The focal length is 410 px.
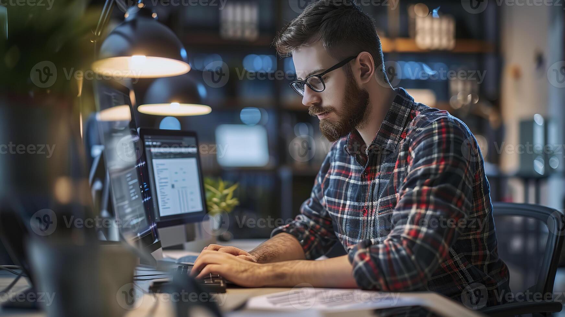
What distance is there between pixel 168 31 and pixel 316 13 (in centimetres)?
51

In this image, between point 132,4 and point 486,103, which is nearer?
point 132,4

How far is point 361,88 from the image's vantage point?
3.96 ft

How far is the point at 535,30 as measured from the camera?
3.12 metres

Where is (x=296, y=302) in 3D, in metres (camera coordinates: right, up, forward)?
(0.03, -0.26, 0.74)

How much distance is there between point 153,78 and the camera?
6.93ft

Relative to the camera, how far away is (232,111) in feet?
10.9

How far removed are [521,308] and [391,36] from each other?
261cm

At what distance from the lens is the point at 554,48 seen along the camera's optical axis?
3.00 meters

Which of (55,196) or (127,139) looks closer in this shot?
(55,196)

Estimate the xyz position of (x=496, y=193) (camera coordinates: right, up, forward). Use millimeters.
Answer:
(1658, -272, 3193)

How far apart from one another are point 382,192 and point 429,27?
8.21 ft

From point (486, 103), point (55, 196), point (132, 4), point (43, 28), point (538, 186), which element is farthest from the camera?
point (486, 103)

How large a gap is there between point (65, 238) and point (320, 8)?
97 centimetres

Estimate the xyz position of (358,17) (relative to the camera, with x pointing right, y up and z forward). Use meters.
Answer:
(0.23, 0.42, 1.23)

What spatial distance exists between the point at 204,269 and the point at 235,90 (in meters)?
2.50

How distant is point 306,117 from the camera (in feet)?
11.0

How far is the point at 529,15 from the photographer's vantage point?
3.13 m

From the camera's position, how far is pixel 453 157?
36.4 inches

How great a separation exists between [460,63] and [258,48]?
1661 mm

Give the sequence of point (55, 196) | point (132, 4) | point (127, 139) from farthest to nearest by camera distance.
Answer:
point (132, 4), point (127, 139), point (55, 196)

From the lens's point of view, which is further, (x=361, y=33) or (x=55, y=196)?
(x=361, y=33)

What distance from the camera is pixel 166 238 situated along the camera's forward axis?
50.0 inches
